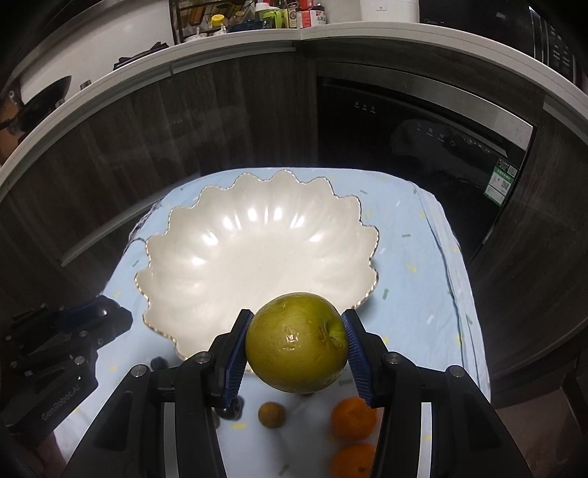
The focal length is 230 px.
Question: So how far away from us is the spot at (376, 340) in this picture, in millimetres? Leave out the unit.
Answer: 83

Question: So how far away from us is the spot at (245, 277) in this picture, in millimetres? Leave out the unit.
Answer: 284

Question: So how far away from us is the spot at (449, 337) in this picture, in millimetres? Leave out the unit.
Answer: 203

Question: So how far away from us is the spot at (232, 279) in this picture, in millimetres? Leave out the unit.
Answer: 282

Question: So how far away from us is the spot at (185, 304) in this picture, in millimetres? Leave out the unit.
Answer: 249

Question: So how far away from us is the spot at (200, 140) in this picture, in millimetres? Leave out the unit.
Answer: 528

